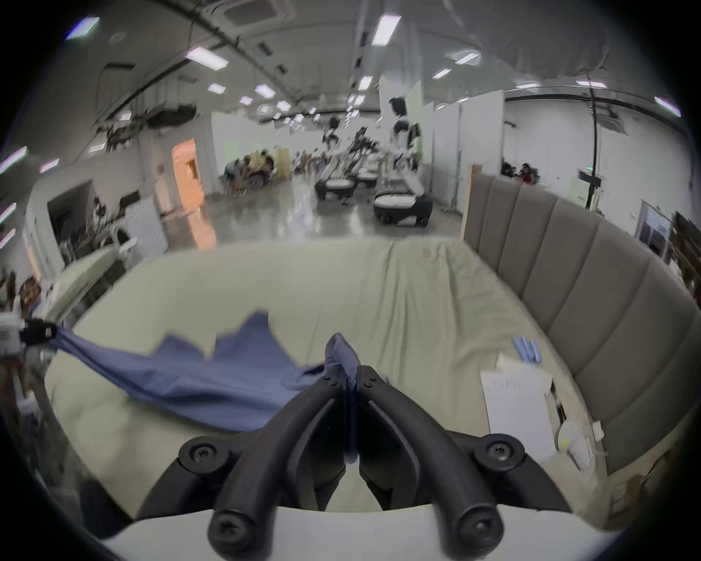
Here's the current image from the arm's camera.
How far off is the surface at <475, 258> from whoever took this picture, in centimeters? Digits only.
76.1
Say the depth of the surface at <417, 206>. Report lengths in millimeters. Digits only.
2230
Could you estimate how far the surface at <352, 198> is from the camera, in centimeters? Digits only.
384.4
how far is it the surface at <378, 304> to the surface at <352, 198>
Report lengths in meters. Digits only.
3.680
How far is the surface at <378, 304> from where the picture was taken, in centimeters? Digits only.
56.6
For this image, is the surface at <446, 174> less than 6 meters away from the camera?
Yes
